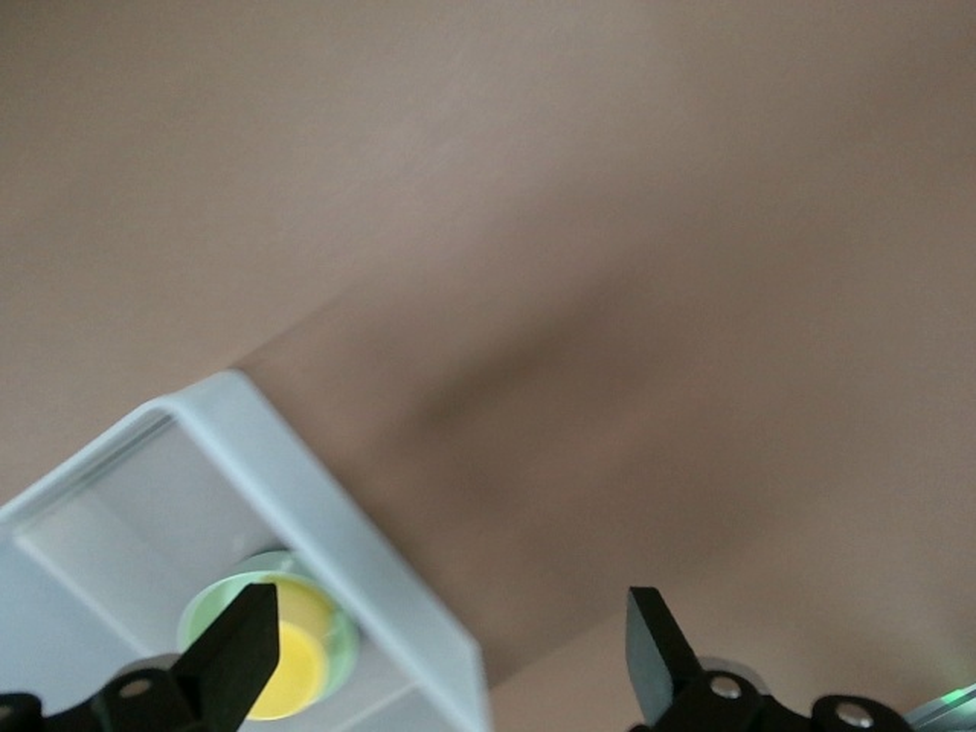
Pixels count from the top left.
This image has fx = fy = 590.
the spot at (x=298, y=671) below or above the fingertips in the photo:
below
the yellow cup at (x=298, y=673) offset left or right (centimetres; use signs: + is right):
-11.9
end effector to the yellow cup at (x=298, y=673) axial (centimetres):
21.3
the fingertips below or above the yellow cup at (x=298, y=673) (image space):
above
